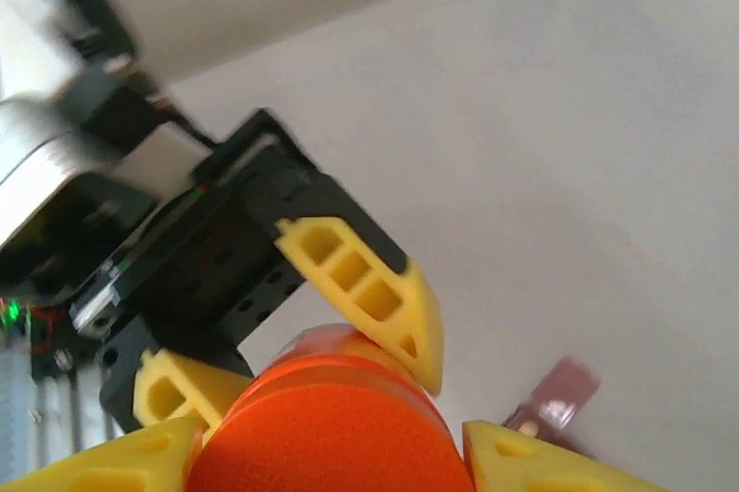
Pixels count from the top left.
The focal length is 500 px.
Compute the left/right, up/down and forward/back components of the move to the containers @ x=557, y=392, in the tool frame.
right by 146 mm / down by 147 mm / forward by 187 mm
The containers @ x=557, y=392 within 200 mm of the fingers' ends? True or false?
false
